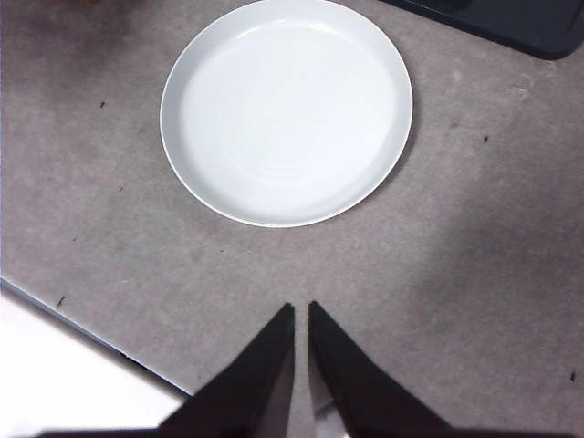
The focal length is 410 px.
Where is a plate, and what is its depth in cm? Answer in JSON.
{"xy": [286, 109], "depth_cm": 32.0}
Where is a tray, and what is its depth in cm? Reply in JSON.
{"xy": [511, 23], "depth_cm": 31.6}
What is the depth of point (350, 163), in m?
0.30
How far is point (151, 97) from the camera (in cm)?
33.7
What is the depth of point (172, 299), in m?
0.29
